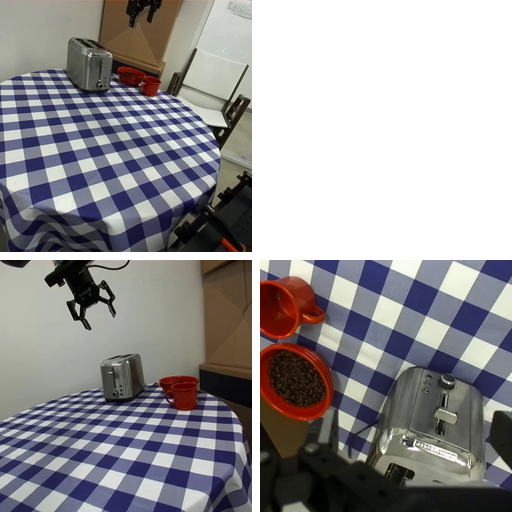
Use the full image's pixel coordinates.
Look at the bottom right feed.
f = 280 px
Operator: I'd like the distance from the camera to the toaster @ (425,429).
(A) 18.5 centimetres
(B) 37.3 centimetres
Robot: B
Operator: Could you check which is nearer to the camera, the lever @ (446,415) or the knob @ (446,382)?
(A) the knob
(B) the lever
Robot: B
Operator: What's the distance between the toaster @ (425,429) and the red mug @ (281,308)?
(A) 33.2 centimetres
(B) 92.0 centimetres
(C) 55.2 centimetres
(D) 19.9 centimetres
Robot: A
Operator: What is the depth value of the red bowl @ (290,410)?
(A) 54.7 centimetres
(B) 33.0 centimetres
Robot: A
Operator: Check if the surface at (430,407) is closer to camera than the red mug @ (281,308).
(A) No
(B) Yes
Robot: B
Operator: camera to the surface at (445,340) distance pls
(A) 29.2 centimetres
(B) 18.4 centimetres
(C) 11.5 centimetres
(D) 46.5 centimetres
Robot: D
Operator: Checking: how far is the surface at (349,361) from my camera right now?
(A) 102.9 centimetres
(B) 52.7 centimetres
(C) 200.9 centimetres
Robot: B
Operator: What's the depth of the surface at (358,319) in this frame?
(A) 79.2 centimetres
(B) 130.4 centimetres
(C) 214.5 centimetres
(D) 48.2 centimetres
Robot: D
